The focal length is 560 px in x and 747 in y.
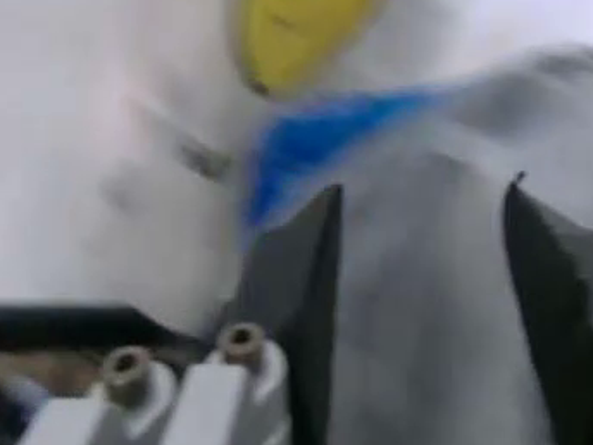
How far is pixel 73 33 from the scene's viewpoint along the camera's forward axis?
41.5 centimetres

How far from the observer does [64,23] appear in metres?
0.41

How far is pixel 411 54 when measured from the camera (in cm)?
48.1

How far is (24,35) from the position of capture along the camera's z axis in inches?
16.27

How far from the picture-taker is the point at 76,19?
16.11 inches

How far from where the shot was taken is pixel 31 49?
0.42 meters
